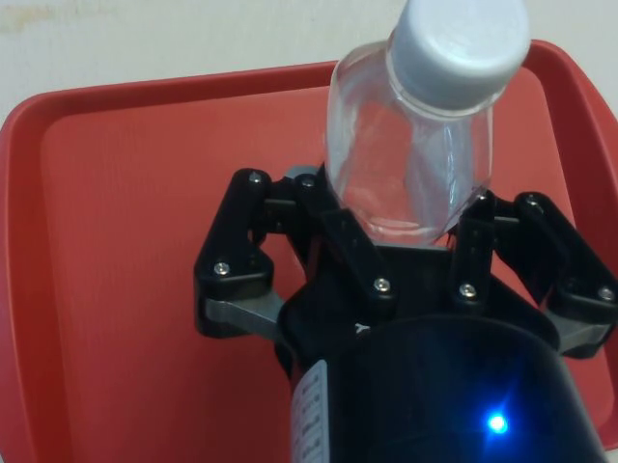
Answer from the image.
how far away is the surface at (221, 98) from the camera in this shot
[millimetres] 365 mm.
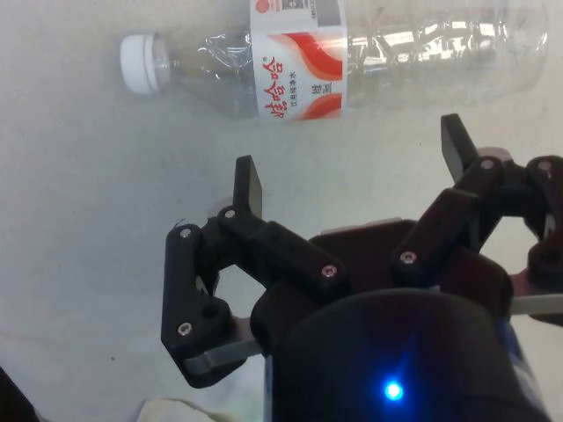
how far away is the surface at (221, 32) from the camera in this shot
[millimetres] 274 mm.
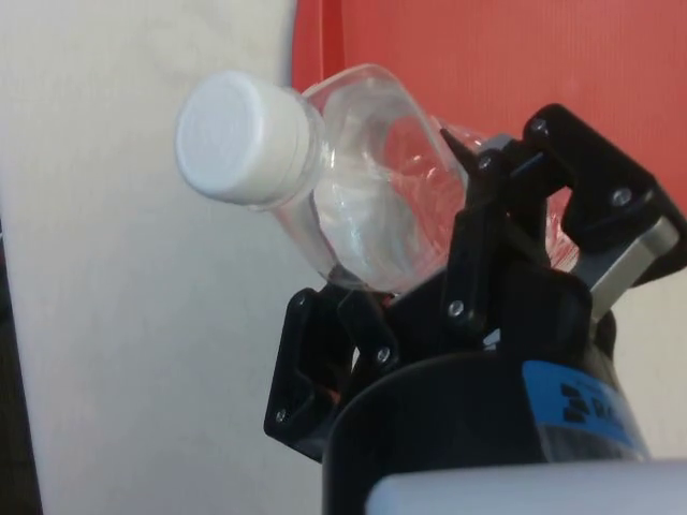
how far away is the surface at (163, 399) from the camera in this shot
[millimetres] 527 mm.
